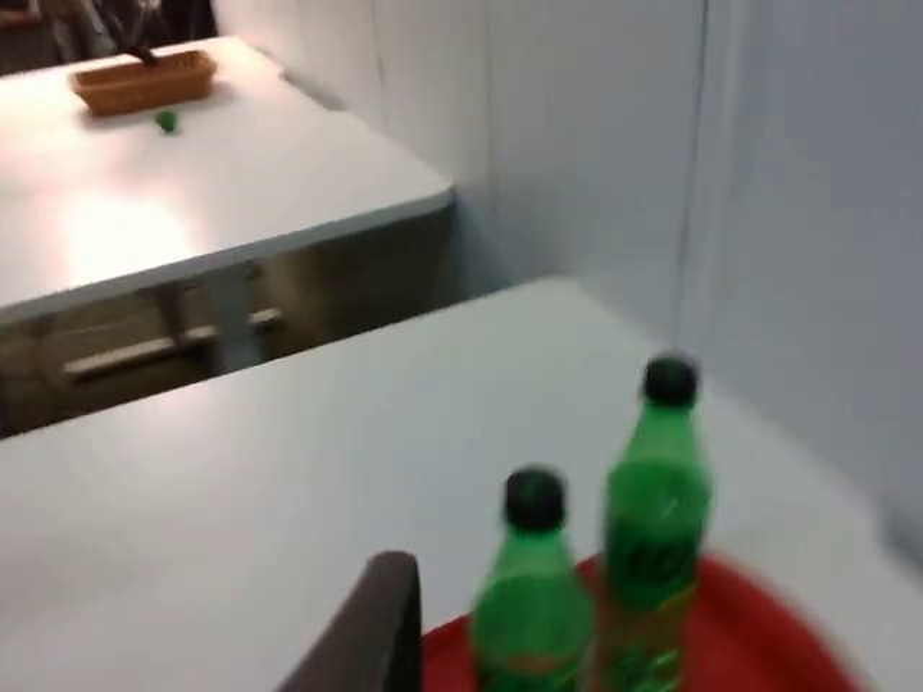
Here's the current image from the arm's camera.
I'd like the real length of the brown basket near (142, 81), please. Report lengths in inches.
10.4
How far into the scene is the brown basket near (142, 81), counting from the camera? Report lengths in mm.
1803
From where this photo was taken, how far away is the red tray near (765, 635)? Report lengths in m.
0.616
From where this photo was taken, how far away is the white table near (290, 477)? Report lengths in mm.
801
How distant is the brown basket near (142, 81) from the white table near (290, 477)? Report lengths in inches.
51.6
